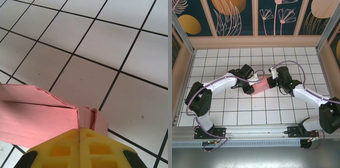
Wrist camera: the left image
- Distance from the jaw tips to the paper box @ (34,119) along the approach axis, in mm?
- About 35 mm.
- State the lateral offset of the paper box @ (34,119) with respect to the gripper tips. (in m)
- Left by 0.042 m.
